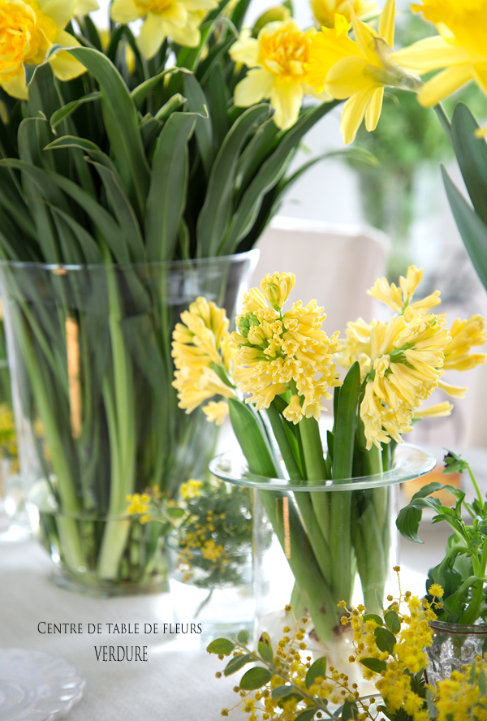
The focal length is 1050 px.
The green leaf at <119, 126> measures 1 inch across.
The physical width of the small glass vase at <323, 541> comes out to 6 inches.
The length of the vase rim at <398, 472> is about 6 inches.
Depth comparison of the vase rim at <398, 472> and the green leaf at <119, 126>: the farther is the green leaf.
